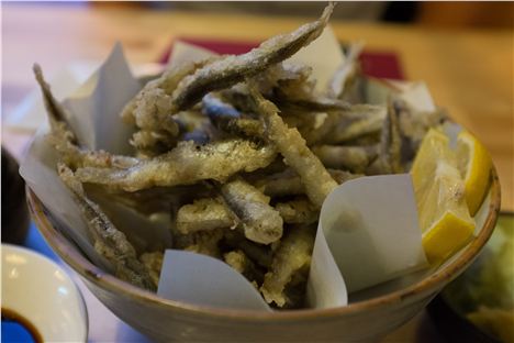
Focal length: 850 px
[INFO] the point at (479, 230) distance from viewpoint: 330 mm
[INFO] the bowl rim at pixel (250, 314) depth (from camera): 282 mm
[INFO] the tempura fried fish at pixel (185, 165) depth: 333 mm
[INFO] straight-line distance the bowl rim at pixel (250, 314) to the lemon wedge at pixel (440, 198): 104 mm
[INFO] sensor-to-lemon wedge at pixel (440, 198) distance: 343 mm
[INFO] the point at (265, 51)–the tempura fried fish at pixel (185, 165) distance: 54 mm
